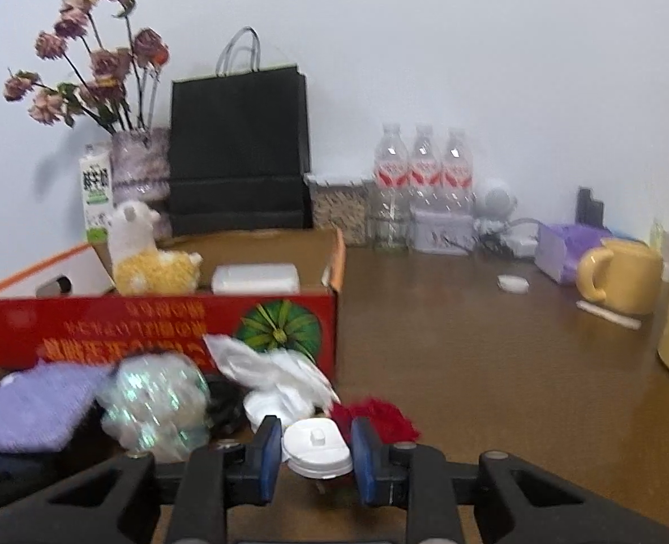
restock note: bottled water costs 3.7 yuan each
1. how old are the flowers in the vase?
can't tell from the photo
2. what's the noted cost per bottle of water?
3.7 yuan
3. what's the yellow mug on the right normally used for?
holding drinks
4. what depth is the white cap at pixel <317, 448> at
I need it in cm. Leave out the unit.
13.5
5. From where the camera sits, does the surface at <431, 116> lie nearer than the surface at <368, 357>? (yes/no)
No
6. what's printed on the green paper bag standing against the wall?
The paper bag by the wall is black, not green, and no print is visible on it.
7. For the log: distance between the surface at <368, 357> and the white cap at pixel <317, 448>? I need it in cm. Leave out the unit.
20.4
